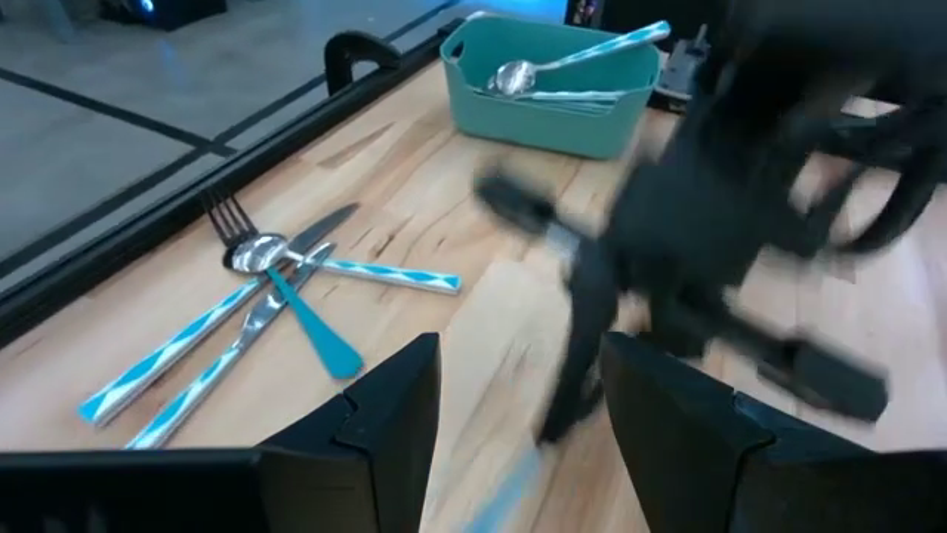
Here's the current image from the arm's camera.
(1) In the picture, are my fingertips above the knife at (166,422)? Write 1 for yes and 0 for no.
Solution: 1
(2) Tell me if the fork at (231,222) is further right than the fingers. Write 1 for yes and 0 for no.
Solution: 0
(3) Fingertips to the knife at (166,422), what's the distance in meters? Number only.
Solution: 0.24
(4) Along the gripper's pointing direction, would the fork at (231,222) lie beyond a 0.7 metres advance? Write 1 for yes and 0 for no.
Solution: 0
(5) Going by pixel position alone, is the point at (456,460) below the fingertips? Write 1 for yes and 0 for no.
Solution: 1
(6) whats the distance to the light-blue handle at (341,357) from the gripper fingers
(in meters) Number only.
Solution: 0.21
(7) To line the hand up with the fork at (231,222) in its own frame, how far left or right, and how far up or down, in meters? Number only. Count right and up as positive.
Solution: (-0.20, -0.04)
